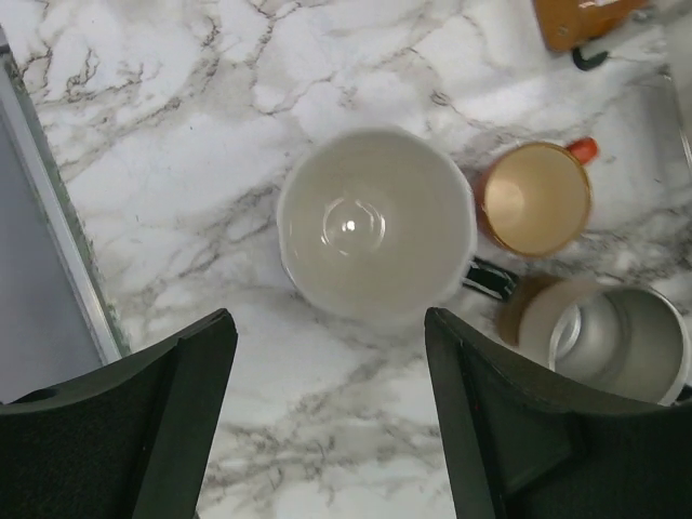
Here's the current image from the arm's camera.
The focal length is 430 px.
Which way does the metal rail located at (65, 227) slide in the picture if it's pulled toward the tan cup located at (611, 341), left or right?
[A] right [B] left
A
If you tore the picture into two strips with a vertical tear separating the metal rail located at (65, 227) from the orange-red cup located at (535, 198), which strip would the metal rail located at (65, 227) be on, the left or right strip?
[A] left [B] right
A
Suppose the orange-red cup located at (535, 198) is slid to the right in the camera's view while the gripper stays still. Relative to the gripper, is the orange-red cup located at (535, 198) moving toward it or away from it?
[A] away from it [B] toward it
A
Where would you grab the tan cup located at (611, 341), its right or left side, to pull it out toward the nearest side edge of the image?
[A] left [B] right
B
